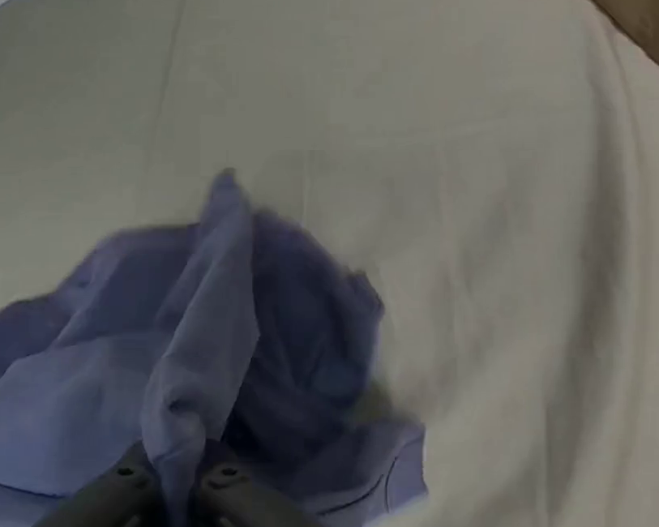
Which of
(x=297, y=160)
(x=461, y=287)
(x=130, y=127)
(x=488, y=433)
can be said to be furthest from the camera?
(x=130, y=127)

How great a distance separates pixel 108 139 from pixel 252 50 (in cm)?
13.3

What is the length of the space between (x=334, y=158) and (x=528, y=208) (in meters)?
0.114

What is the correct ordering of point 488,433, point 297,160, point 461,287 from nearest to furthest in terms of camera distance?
1. point 488,433
2. point 461,287
3. point 297,160

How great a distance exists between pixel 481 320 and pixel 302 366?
87 mm

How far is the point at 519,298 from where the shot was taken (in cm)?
21.8

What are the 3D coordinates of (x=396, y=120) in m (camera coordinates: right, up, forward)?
(0.044, 0.086, 0.278)

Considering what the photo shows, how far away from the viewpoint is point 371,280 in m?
0.233

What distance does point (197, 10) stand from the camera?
0.377 meters

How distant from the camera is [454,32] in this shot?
308 millimetres

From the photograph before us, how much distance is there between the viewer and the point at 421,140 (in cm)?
26.8

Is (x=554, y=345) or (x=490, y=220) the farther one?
(x=490, y=220)

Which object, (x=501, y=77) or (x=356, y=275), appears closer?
(x=356, y=275)

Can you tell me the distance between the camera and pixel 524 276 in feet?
0.731

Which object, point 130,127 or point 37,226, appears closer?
point 37,226

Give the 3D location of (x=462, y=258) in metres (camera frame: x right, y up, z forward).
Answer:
(0.068, 0.002, 0.232)

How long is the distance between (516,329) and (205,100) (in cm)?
25.2

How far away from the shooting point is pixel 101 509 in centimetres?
6.9

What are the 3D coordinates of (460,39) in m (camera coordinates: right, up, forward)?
(0.103, 0.154, 0.304)

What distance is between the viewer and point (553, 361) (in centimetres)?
20.2

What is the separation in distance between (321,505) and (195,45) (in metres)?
0.348

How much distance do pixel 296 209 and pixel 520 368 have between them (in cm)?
14.3

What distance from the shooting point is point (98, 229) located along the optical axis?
0.274 meters
